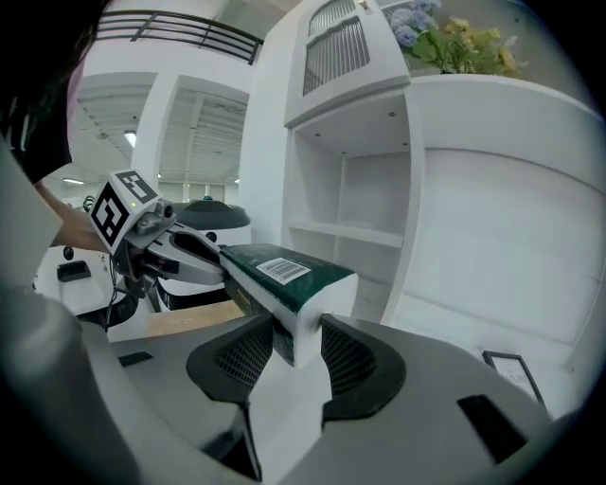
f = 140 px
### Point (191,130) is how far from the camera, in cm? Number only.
166.3

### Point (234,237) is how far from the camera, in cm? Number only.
65.5

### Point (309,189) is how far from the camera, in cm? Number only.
37.9

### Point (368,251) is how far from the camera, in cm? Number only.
45.0

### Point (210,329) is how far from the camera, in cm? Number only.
6.8

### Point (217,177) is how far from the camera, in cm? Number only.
438.5

